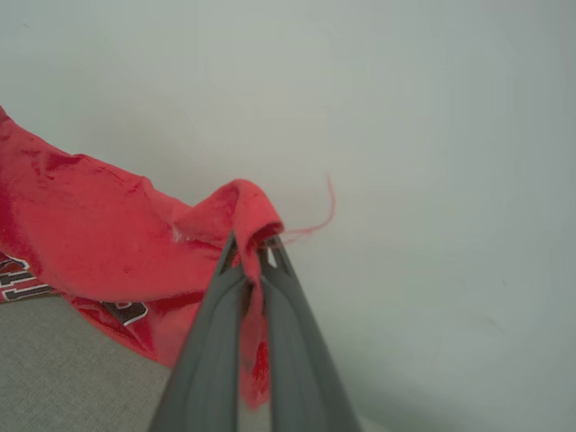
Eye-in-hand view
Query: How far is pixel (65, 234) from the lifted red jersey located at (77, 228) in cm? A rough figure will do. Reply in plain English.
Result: The vector from pixel (65, 234) to the lifted red jersey located at (77, 228) has a length of 1 centimetre.
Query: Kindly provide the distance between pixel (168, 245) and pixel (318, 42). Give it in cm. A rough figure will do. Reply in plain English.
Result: A straight line from pixel (168, 245) to pixel (318, 42) would be 20 centimetres long.
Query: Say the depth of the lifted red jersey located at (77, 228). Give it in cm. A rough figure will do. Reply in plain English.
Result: The camera is separated from the lifted red jersey located at (77, 228) by 19 centimetres.
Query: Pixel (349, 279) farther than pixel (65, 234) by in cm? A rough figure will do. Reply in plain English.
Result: Relative to pixel (65, 234), pixel (349, 279) is further back by 17 centimetres.
